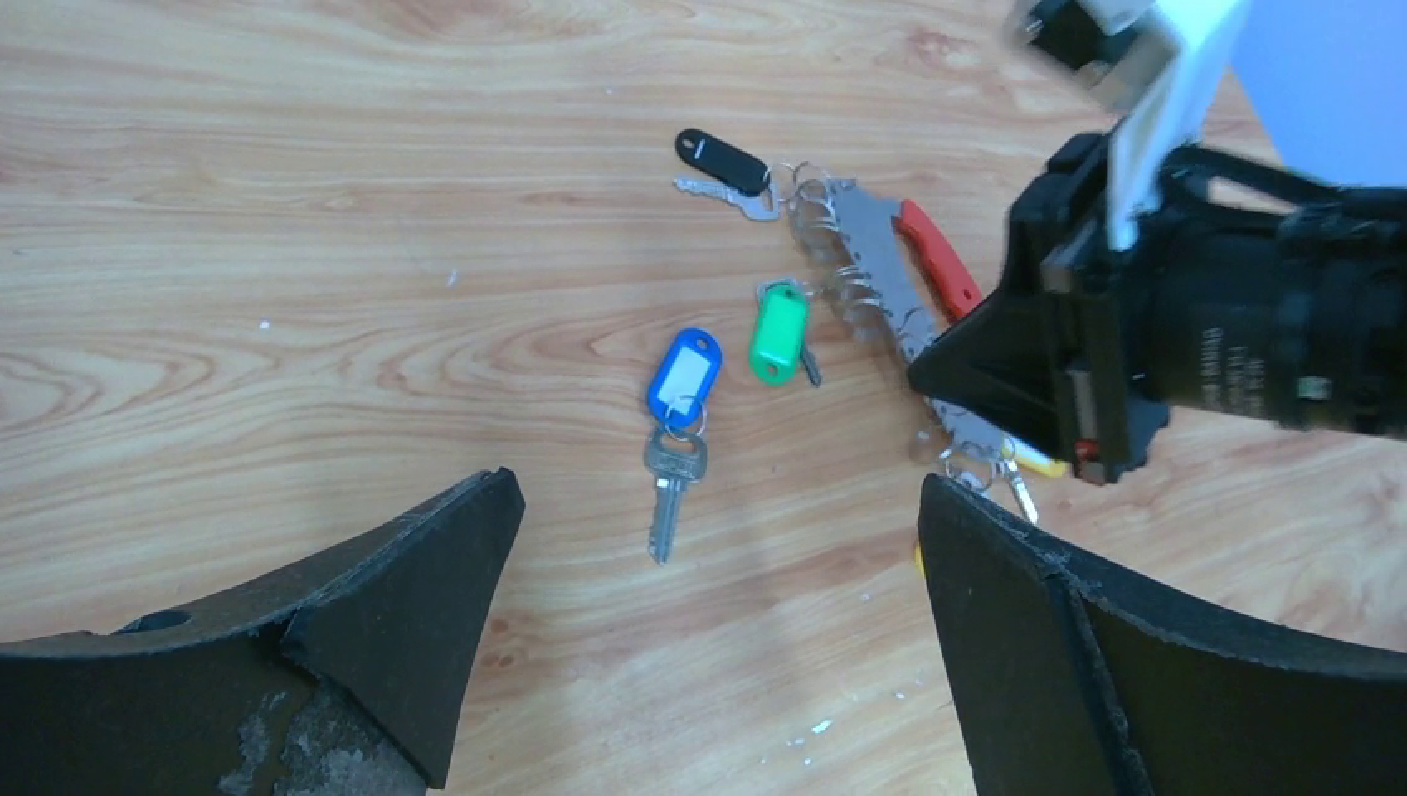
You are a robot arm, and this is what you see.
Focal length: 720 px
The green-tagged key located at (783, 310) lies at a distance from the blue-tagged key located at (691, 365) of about 0.05 m.
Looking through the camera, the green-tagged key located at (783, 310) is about 0.32 m away.
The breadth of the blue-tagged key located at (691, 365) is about 0.02 m.
